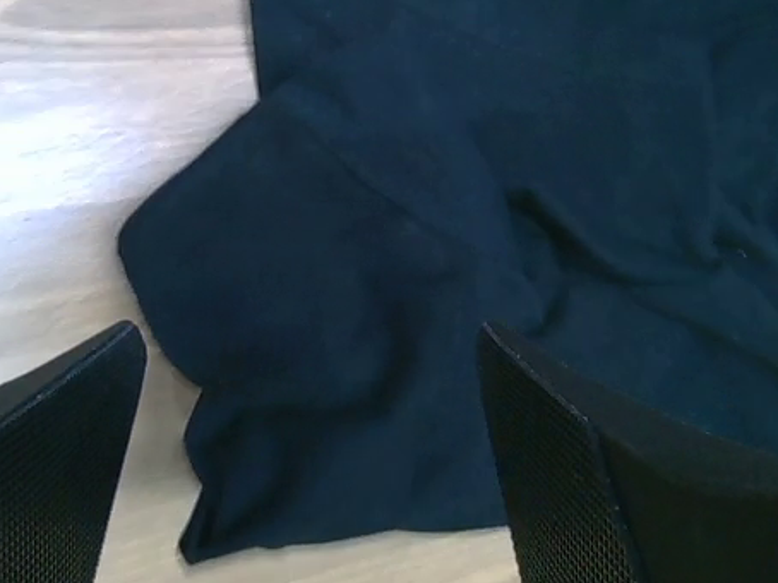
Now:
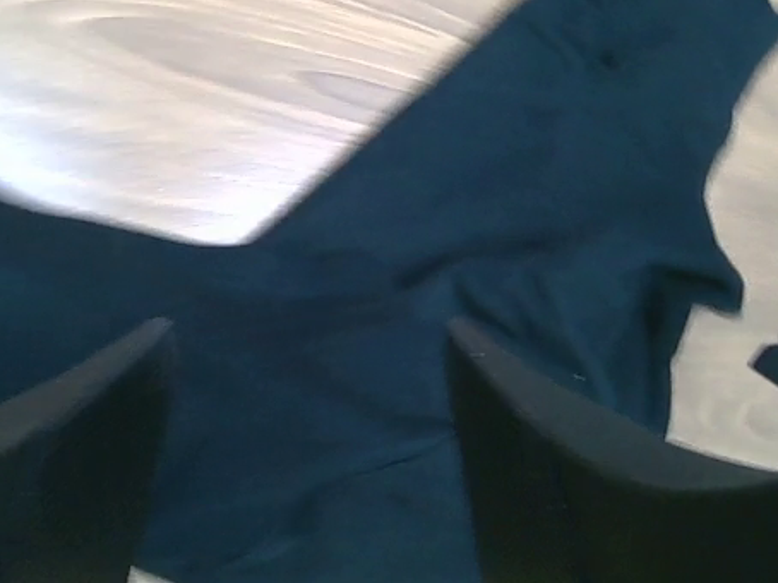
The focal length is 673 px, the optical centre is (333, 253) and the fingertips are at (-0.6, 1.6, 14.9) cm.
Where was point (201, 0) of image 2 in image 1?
out of view
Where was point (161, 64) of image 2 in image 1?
[123, 27]
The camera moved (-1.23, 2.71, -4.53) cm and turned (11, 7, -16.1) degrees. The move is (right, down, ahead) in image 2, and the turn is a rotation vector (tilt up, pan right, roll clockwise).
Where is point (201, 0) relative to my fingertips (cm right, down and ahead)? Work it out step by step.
Match in image 1: out of view, so can't triangulate
Depth by eye ≈ 28.6 cm
Right of the camera = (x − centre x) × depth ÷ focal length = (201 − 333) × 28.6 ÷ 673 = -5.6 cm
Down from the camera = (y − centre y) × depth ÷ focal length = (0 − 253) × 28.6 ÷ 673 = -10.8 cm
Offset = (right, down, depth) − fingertips = (-5.6, -10.8, 28.6) − (-0.6, 1.6, 14.9) = (-5.0, -12.4, 13.7) cm
If I closed now, would that point be between the fingertips? no
